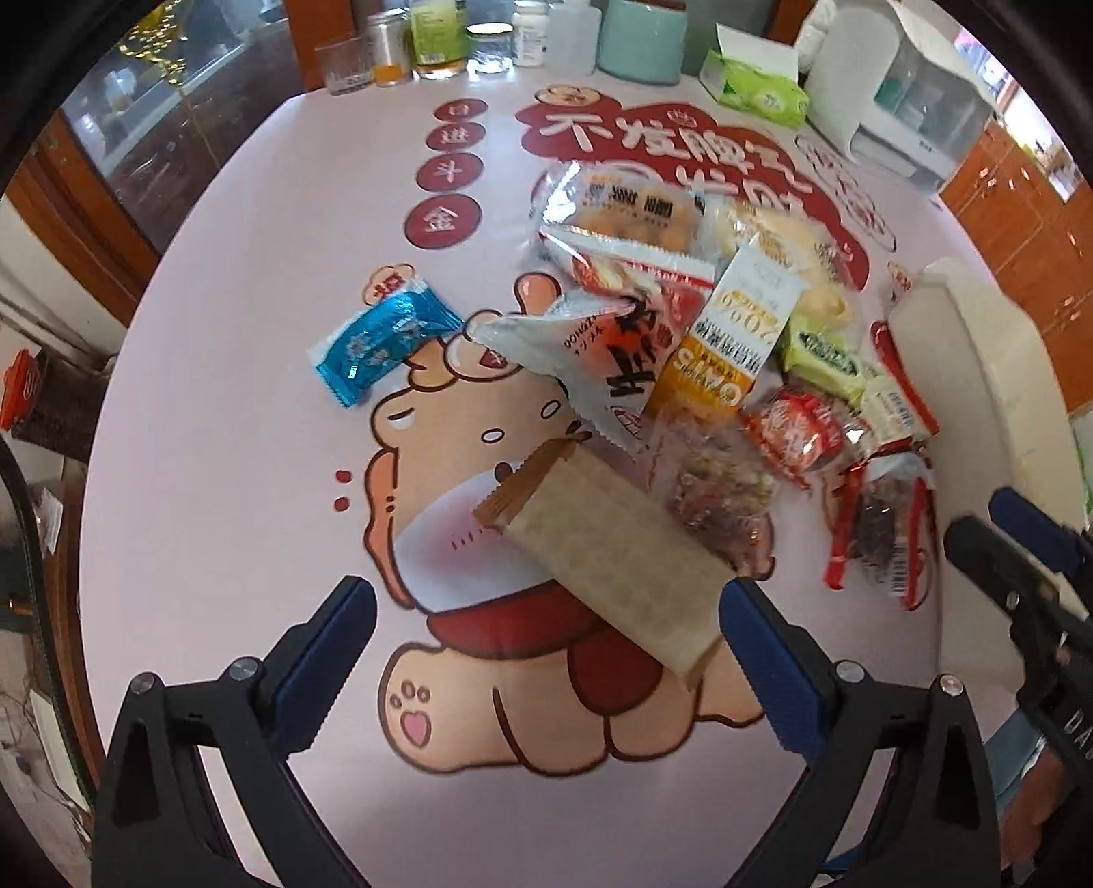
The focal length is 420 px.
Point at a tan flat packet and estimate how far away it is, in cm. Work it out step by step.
Pixel: (607, 547)
Opposite edges: (582, 601), (657, 506)
Size in pixels = sqrt((657 - 582)**2 + (601 - 506)**2) = 121 px
Real size ~ 5.3 cm
Distance = focal length * real size / size in pixels = 420 * 5.3 / 121 = 18.4 cm
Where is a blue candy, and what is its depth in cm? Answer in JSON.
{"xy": [382, 338], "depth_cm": 19.4}
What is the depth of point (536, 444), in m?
0.205
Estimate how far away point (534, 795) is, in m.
0.154
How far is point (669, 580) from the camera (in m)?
0.174
